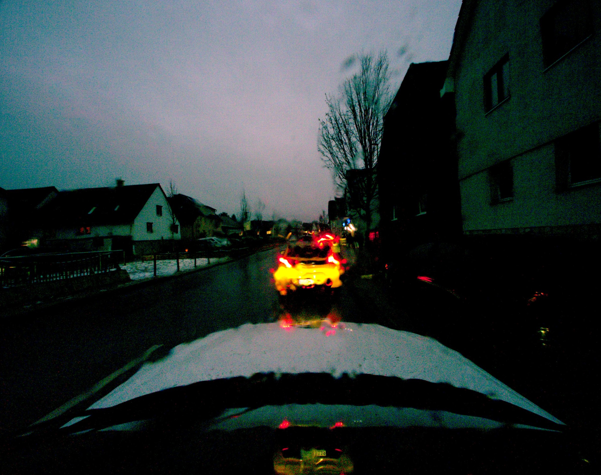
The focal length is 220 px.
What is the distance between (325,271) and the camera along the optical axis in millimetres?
5823

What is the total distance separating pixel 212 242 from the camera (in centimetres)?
1938

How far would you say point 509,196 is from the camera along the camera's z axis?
6706 mm

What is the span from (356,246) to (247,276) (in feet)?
51.4

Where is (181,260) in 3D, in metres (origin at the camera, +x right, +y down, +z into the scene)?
(-8.92, 1.72, 16.28)

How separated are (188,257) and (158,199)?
62.9ft

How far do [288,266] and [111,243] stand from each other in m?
26.6

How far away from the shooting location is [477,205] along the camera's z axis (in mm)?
7713

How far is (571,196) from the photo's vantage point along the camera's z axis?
482cm

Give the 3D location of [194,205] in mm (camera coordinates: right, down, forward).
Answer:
(-24589, -6748, 50046)

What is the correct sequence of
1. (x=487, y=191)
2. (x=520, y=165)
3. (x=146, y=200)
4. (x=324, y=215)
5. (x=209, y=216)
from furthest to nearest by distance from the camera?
(x=209, y=216)
(x=324, y=215)
(x=146, y=200)
(x=487, y=191)
(x=520, y=165)

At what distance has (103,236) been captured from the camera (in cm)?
2713

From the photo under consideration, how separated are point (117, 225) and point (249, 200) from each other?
16.8m

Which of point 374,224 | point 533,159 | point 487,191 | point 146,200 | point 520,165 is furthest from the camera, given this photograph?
point 146,200

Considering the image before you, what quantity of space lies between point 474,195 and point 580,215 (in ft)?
11.0

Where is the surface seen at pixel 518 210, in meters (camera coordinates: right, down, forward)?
(5.82, -0.69, 6.14)

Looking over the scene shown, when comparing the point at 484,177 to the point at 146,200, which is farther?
the point at 146,200

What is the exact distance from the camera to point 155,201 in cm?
3015

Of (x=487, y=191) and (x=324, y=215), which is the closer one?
(x=487, y=191)

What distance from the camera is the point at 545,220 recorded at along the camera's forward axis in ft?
17.8

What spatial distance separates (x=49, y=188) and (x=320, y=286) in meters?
43.4

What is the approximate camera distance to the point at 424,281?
360 cm

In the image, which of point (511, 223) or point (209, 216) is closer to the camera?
point (511, 223)
